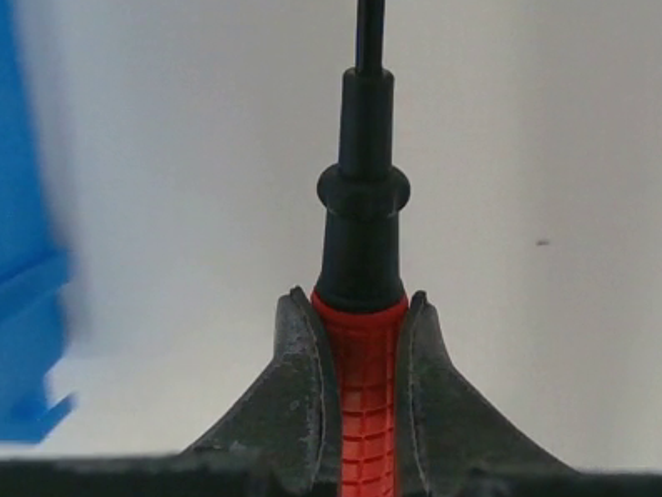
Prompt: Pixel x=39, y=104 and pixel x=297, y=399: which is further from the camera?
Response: pixel x=39, y=104

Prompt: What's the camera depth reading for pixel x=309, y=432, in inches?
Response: 3.2 inches

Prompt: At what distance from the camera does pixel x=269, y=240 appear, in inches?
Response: 13.3 inches

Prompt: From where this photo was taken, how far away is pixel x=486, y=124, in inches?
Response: 12.2 inches

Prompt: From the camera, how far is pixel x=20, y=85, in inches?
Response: 12.8 inches

